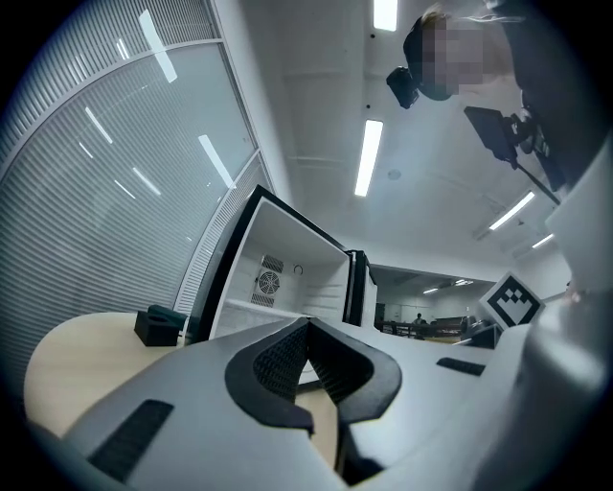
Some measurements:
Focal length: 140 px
From the viewpoint of this photo, the spot at pixel (x=238, y=304) is twenty-eight centimetres away.
Relative to the camera, the spot at pixel (x=348, y=232) sits at a depth of three hundred twenty-eight centimetres.
The z-distance from the camera to the spot at pixel (x=382, y=339) is seven centimetres.
The vector from the spot at pixel (x=329, y=323) to the spot at pixel (x=348, y=232) has a length of three hundred thirty-four centimetres.
In camera coordinates, the spot at pixel (x=440, y=282) has a depth of four hundred seven centimetres.
